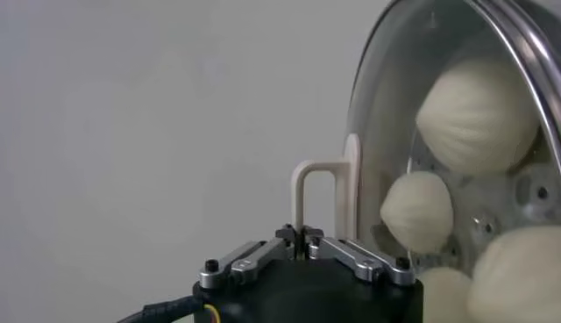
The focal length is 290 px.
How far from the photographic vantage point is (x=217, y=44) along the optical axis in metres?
0.502

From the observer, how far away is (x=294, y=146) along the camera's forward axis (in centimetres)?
53.0

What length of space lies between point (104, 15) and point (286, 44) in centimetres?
31.3

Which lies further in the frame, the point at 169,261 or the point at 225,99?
the point at 169,261

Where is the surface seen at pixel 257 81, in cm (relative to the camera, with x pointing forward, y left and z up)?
(51.2, 4.6, 14.7)

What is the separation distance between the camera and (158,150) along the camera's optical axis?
1.711ft

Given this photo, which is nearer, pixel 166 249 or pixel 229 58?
pixel 229 58

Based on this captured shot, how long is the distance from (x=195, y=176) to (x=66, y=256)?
0.298 m

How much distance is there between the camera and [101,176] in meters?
0.524

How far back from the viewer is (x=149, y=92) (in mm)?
508

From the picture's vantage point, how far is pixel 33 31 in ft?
1.587

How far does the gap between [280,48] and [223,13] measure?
0.376 ft

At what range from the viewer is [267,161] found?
1.744 ft

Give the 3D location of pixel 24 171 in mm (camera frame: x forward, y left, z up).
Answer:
(514, 466, -13)

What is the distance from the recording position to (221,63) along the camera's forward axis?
0.506 metres

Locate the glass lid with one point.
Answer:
(386, 149)

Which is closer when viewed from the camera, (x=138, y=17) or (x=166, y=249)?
(x=138, y=17)

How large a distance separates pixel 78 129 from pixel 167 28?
0.787 ft
